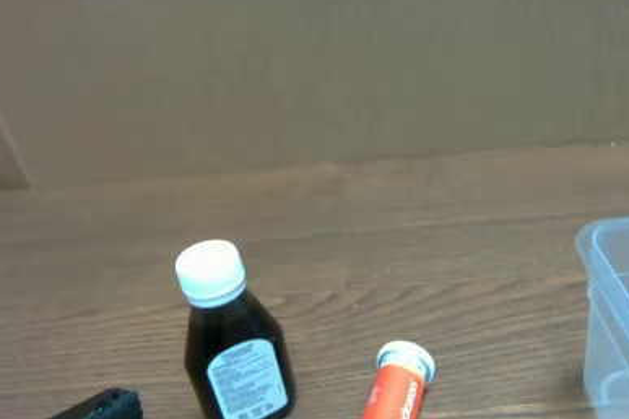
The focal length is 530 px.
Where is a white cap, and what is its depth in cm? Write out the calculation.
Location: (212, 272)
Edges: (201, 242), (220, 304)
Span in pixels = sqrt((220 - 201)^2 + (304 - 242)^2) = 65 px
Real span: about 3.3 cm
Distance from the camera = focal length * real span / span in pixels = 530 * 3.3 / 65 = 26.9 cm
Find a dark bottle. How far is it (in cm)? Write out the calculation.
Location: (236, 356)
Edges: (186, 348), (279, 326)
Span in pixels = sqrt((279 - 186)^2 + (348 - 326)^2) = 96 px
Real span: about 4.8 cm
Distance from the camera = focal length * real span / span in pixels = 530 * 4.8 / 96 = 26.5 cm
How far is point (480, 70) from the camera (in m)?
0.56
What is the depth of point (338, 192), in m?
0.55
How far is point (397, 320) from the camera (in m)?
0.37
